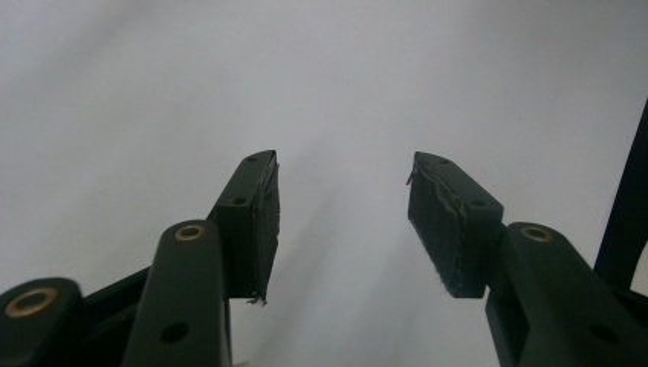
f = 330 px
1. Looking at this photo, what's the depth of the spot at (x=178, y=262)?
Around 6.6 centimetres.
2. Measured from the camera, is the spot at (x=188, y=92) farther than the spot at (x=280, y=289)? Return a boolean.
True
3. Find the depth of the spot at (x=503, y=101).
Around 20.4 centimetres.
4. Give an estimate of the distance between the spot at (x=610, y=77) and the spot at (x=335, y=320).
Around 24.4 centimetres.
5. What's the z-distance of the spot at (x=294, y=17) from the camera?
Around 20.1 centimetres.
